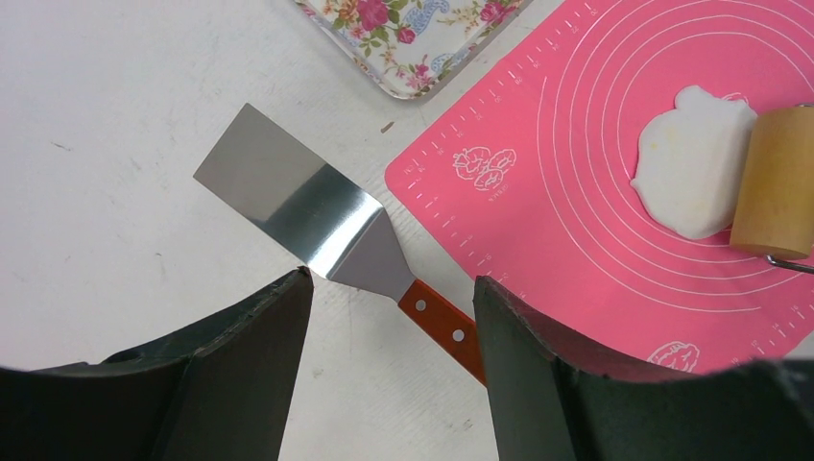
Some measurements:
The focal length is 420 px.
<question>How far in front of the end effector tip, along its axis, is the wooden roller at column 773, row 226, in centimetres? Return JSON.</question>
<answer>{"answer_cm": 9.0}</answer>
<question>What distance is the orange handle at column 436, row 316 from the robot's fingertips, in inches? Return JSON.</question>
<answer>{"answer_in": 4.4}</answer>
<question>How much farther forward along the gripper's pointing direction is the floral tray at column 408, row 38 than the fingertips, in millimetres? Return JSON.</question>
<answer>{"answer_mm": 227}</answer>
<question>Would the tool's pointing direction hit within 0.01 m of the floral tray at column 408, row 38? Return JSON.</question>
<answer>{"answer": false}</answer>
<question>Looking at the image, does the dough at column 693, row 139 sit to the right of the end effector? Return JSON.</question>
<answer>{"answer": true}</answer>
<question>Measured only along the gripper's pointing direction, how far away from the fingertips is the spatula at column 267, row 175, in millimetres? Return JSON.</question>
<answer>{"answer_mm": 152}</answer>
